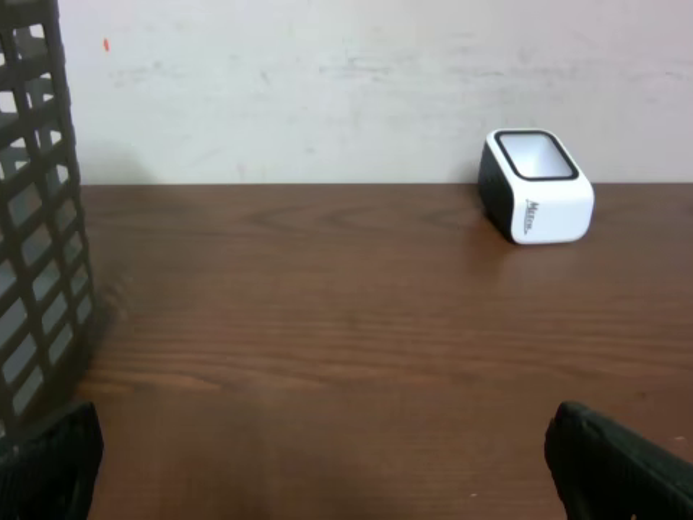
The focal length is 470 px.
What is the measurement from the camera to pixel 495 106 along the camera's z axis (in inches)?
23.08

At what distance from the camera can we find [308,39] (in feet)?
1.719

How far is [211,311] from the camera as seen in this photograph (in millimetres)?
389

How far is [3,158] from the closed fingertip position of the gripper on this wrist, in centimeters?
21.3

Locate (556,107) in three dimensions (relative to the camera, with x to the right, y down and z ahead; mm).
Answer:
(261, -190, 596)

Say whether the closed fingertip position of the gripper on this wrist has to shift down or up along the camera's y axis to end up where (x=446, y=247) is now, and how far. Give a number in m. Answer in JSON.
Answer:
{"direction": "up", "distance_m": 0.047}

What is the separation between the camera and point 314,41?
52.6 centimetres

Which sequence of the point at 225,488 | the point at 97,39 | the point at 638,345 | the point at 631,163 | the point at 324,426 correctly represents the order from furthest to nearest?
the point at 631,163 > the point at 97,39 > the point at 638,345 > the point at 324,426 > the point at 225,488

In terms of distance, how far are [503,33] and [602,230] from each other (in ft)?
0.819

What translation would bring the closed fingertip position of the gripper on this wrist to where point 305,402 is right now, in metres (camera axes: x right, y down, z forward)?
(-0.022, 0.061, 0.217)

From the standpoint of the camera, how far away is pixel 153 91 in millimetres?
536

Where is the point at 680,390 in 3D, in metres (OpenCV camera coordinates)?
(0.233, 0.091, 0.337)

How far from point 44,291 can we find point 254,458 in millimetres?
153

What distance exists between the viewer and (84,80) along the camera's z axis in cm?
52.1

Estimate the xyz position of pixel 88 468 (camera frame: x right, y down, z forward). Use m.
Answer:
(-0.053, 0.043, 0.093)

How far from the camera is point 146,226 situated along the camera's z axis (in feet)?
1.670

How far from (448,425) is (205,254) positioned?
0.926ft

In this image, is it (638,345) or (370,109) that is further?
(370,109)

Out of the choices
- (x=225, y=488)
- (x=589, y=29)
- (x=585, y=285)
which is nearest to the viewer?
(x=225, y=488)

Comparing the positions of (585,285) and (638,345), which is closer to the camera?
(638,345)

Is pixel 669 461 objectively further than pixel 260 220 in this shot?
No

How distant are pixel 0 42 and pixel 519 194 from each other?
425 millimetres

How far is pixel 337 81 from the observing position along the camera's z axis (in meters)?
0.551

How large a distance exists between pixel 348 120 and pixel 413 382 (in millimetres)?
357

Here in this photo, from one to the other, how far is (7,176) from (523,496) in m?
0.316

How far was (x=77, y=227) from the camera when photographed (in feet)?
0.924

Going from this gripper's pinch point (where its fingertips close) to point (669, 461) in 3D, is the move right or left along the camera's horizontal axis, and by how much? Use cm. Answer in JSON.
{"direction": "right", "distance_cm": 5.2}
